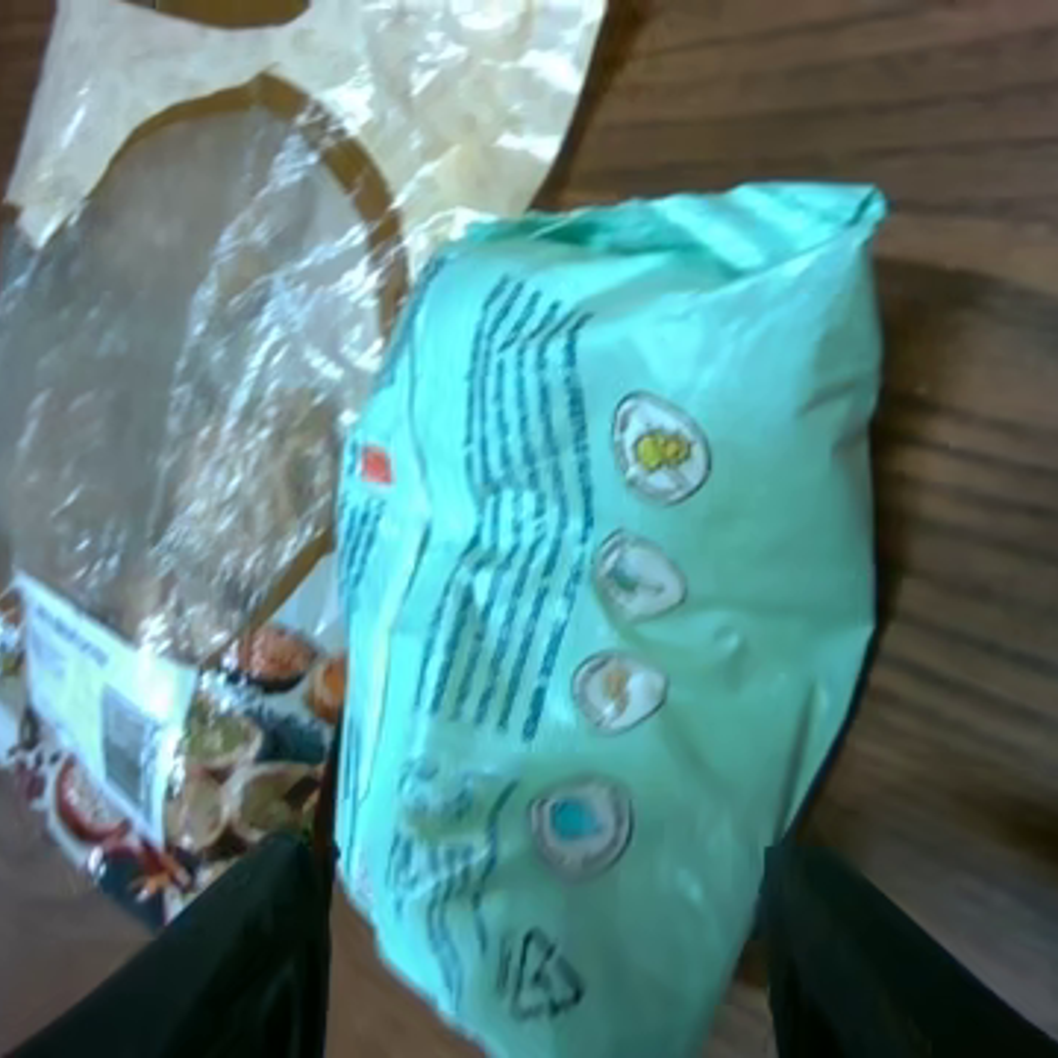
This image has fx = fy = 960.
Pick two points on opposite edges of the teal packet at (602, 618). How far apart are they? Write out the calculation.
True span: about 6.7 cm
Edge pixels: (348, 614), (871, 624)
Span in the image = sqrt((871 - 348)^2 + (624 - 614)^2) = 523 px
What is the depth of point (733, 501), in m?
0.099
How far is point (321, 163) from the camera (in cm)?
14.9
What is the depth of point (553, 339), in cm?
10.0
